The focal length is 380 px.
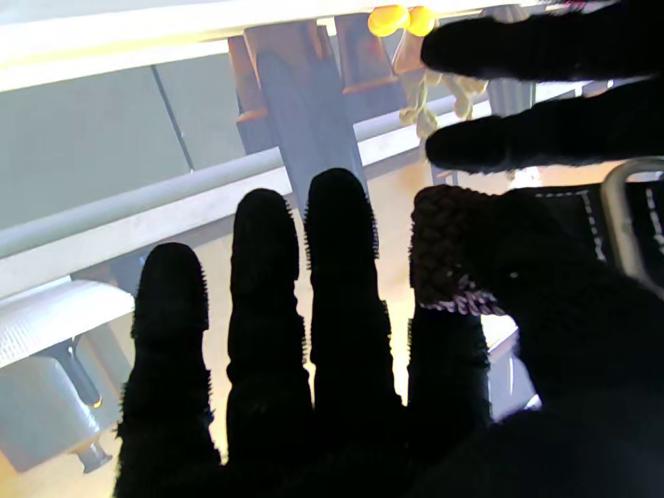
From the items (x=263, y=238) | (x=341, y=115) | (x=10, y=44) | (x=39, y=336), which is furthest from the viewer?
(x=341, y=115)

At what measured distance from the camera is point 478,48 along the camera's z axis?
0.401ft

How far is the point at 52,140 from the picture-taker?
0.273 m

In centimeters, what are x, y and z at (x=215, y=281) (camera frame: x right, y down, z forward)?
(-10.7, 3.0, 35.1)

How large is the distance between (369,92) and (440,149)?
296 mm

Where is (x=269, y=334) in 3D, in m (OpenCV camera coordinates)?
(-0.016, 0.021, 0.096)

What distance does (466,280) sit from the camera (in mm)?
90

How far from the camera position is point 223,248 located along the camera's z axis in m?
0.349

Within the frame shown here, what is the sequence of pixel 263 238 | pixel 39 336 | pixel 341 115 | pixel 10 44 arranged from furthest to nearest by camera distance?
pixel 341 115
pixel 39 336
pixel 10 44
pixel 263 238

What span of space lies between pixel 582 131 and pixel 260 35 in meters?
0.301

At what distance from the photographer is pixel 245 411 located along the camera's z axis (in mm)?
87

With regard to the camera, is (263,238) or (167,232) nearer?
(263,238)

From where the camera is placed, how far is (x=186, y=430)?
0.090 metres

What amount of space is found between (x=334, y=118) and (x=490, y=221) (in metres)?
0.328

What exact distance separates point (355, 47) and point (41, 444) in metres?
0.450

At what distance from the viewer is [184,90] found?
1.019 ft

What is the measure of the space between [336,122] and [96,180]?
22.2 centimetres

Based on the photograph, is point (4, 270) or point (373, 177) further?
point (373, 177)

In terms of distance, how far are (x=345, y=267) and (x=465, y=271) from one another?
1.22 inches

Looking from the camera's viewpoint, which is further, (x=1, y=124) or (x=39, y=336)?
(x=39, y=336)

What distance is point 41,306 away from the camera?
286mm

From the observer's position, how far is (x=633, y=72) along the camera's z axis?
11.3 cm

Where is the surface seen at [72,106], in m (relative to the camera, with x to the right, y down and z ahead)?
(-0.188, -0.103, 0.276)
